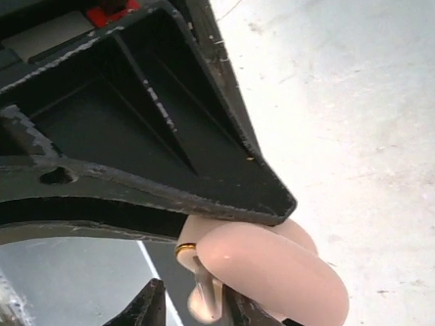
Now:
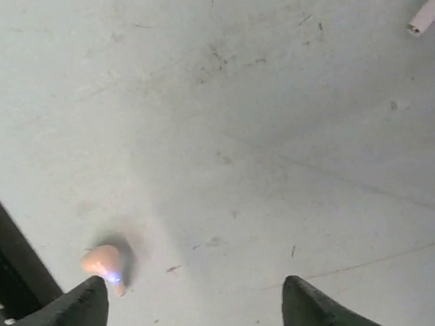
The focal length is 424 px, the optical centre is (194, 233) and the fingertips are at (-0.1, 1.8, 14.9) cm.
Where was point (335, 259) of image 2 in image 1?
out of view
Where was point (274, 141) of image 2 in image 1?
out of view
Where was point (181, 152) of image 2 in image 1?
[406, 221]
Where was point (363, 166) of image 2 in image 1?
out of view
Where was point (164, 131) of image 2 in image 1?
[397, 206]
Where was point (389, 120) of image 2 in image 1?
out of view
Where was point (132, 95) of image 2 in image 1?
[381, 182]
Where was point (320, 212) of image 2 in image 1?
out of view
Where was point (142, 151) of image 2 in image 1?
[379, 214]
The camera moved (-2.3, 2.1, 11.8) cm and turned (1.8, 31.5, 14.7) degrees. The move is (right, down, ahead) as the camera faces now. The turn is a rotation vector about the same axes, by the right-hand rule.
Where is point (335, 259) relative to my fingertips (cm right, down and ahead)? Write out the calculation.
In image 1: out of view, so can't triangulate
Estimated depth ≈ 20.5 cm
Right of the camera = (x − centre x) × depth / focal length = (335 − 194) × 20.5 / 424 = 6.8 cm
Down from the camera = (y − centre y) × depth / focal length = (259 − 233) × 20.5 / 424 = 1.3 cm
From the fingertips = (right, down, depth) − fingertips = (6.8, 1.3, 20.5) − (-0.1, 1.8, 14.9) = (6.9, -0.5, 5.6) cm
If I closed now, would that point be between the fingertips? no
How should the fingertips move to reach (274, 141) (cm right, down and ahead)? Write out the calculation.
In image 1: out of view, so can't triangulate
Estimated depth ≈ 17.1 cm
Right of the camera = (x − centre x) × depth / focal length = (274 − 194) × 17.1 / 424 = 3.2 cm
Down from the camera = (y − centre y) × depth / focal length = (141 − 233) × 17.1 / 424 = -3.7 cm
From the fingertips = (right, down, depth) − fingertips = (3.2, -3.7, 17.1) − (-0.1, 1.8, 14.9) = (3.3, -5.5, 2.2) cm
If I closed now, would that point be between the fingertips? no
